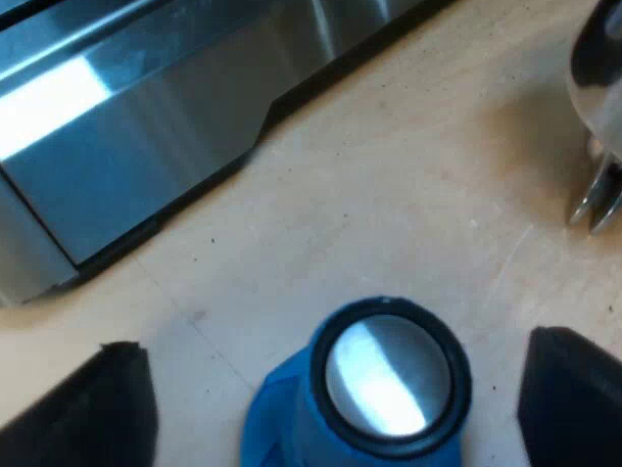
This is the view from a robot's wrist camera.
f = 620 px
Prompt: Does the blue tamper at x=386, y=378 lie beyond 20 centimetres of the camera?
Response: no

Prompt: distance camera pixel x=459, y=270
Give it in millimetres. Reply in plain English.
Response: In camera coordinates, pixel x=459, y=270 has a depth of 176 millimetres.

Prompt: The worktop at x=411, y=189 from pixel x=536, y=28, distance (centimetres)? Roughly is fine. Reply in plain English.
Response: The estimated distance from pixel x=536, y=28 to the worktop at x=411, y=189 is 9 centimetres.

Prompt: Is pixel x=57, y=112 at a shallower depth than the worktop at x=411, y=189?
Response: yes

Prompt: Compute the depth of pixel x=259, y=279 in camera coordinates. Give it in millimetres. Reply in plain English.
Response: Pixel x=259, y=279 is at a depth of 172 millimetres.

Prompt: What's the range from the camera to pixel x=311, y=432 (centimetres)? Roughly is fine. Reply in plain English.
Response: Relative to the camera, pixel x=311, y=432 sits at a depth of 9 centimetres.

